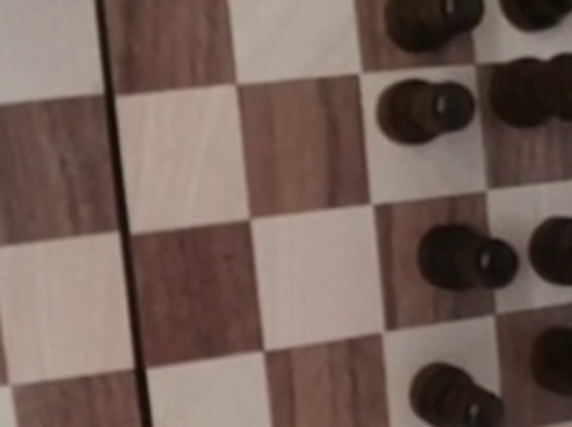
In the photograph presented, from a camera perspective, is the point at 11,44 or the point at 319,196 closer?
the point at 11,44

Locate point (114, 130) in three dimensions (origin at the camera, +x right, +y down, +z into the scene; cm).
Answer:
(-3.8, -1.9, 23.4)

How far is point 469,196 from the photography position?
0.25 meters

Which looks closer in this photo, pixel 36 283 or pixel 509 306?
pixel 36 283

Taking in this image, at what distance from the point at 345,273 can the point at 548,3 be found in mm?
79

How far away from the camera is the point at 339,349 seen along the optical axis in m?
0.24

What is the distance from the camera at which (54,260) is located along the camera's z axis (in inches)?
8.88

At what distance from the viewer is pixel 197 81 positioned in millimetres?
233

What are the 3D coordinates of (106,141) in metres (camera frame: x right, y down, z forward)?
(-0.039, -0.016, 0.228)

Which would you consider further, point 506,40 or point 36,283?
point 506,40

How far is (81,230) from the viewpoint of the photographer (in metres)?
0.23

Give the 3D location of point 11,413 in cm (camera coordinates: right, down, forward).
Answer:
(-6.0, 4.4, 22.4)

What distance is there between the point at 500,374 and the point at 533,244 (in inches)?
1.30

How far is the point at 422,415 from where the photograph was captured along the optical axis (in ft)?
0.81

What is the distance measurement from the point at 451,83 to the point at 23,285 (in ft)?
0.33

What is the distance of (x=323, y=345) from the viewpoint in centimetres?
24.4

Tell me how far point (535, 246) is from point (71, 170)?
113 millimetres

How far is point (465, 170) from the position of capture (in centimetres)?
25.3

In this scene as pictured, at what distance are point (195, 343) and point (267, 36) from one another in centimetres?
7.1

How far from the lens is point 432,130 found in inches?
9.07

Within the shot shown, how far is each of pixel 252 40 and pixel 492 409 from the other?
98 mm
